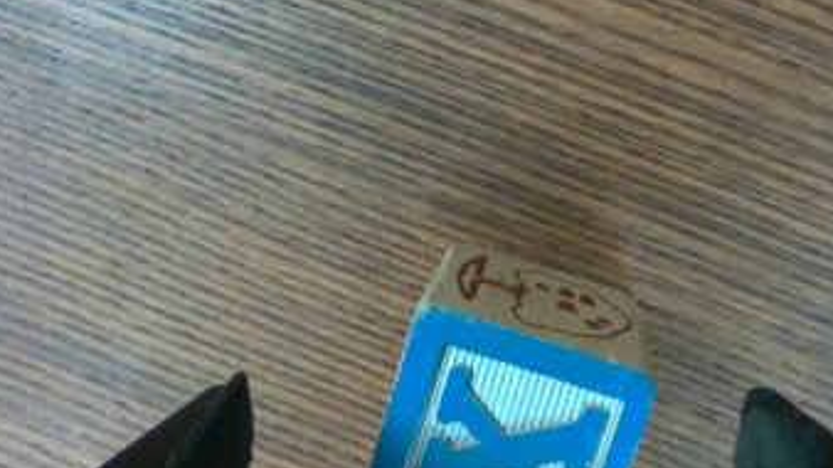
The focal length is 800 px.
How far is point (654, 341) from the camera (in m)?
0.12
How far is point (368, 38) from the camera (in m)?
0.12
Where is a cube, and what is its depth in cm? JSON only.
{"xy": [518, 407], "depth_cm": 8.5}
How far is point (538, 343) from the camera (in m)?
0.09
